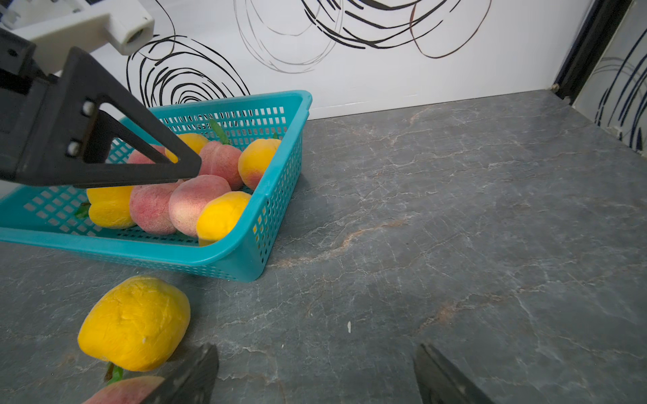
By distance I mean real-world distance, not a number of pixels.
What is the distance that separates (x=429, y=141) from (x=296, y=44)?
30.8cm

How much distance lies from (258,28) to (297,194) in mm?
329

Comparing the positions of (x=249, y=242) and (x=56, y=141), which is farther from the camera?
(x=249, y=242)

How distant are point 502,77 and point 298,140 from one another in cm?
42.3

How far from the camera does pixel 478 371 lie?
0.169 meters

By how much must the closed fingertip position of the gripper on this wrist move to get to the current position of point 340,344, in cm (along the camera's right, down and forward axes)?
(1.6, 6.6, 10.3)

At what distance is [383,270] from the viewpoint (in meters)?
0.236

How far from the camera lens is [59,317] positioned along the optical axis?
27.3cm

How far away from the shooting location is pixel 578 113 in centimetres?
34.0

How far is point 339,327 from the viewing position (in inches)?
8.16

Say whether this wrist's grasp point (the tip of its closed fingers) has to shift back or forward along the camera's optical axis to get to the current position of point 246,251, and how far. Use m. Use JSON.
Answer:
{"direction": "forward", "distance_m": 0.104}

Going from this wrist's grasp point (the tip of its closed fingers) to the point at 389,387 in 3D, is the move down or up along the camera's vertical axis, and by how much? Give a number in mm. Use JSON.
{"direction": "down", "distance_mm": 82}

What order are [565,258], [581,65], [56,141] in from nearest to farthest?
[56,141]
[565,258]
[581,65]

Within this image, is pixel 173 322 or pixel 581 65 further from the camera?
pixel 581 65

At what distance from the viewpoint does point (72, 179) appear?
0.116 metres

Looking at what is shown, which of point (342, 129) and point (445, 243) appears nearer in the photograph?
point (445, 243)

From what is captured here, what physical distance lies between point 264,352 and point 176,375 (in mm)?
156

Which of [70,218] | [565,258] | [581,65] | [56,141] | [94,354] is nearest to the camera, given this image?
[56,141]

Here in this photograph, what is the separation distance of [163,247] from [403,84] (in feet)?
1.595

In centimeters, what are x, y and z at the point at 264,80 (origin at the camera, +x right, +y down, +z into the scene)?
(-11.5, -24.8, 49.8)

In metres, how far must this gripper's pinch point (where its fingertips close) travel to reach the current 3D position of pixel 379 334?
0.129

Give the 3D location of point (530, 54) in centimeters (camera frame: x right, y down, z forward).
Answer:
(38.1, -24.4, 40.3)

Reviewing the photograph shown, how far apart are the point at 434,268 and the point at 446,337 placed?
0.059 m

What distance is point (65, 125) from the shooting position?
113 millimetres

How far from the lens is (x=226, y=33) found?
45.1cm

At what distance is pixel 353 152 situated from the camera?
38.3 centimetres

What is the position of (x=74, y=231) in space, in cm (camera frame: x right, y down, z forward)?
(-34.4, 4.0, 32.1)
